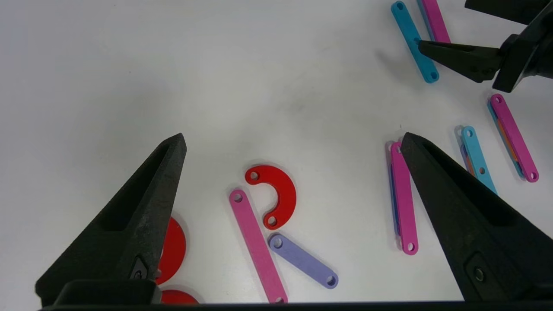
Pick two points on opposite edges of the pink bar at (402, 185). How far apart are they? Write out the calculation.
True size: about 13.0 cm
Edges: (397, 142), (410, 254)
Size in pixels = sqrt((410 - 397)^2 + (254 - 142)^2) = 113 px
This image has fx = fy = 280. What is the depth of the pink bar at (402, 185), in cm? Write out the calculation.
Distance from the camera = focal length * true size / size in pixels = 280 * 13.0 / 113 = 32.2 cm
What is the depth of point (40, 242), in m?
0.25
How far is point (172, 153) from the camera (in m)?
0.11
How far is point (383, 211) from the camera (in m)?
0.33
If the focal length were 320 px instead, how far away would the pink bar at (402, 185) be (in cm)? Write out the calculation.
Distance from the camera = focal length * true size / size in pixels = 320 * 13.0 / 113 = 36.8 cm
